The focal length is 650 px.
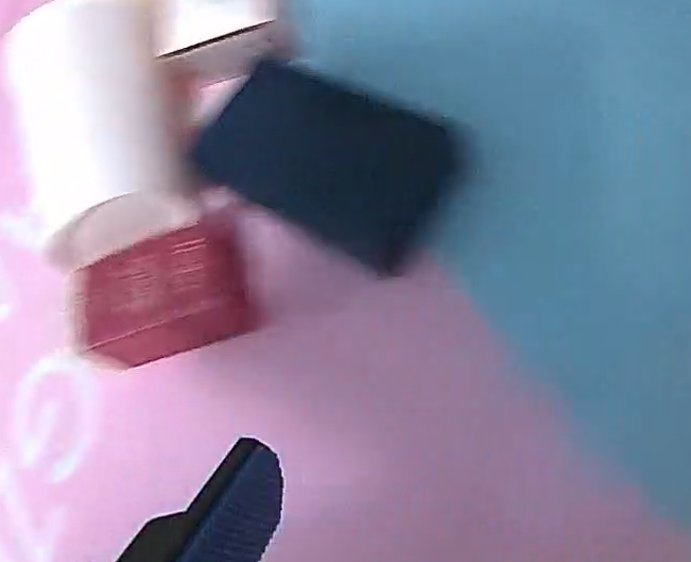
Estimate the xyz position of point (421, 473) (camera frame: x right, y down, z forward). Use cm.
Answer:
(2.1, 5.6, 18.5)

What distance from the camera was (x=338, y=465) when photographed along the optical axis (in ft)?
0.64

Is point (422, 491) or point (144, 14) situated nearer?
point (422, 491)

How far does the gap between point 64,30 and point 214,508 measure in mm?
188

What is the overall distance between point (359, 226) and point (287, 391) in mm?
57

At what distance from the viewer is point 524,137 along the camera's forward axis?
211mm

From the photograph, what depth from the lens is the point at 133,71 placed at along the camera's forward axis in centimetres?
21.9

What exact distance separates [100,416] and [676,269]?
20.6 cm

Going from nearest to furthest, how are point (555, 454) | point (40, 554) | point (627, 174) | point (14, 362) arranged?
point (555, 454), point (627, 174), point (40, 554), point (14, 362)

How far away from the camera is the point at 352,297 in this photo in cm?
21.1

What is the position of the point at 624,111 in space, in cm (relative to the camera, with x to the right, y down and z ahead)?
(9.3, -5.9, 20.3)

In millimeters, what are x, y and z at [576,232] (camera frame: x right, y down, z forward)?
(71, -15, 194)

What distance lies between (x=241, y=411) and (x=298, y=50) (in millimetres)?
143

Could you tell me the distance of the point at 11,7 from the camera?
1.200 ft

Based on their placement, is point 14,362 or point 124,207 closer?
point 124,207

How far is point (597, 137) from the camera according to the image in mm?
202

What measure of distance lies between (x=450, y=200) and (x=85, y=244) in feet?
0.40

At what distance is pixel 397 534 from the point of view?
182 mm

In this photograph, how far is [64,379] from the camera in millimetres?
242

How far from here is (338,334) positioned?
0.21 m

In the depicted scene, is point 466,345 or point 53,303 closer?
point 466,345

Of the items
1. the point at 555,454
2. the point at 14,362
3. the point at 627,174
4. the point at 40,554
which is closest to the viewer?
the point at 555,454

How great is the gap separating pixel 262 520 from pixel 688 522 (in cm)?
12.0
